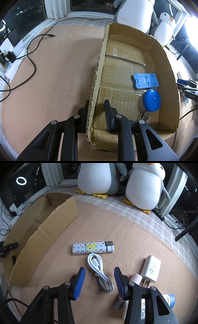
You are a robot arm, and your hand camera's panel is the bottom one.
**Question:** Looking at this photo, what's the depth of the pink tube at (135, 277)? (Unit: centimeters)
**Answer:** 11.5 cm.

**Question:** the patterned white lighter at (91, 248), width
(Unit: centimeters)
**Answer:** 2.2 cm.

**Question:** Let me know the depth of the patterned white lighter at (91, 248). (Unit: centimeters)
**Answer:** 14.5 cm.

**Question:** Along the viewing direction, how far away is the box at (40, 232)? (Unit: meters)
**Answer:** 0.108 m.

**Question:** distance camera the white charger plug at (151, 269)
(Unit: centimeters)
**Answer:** 11.5 cm.

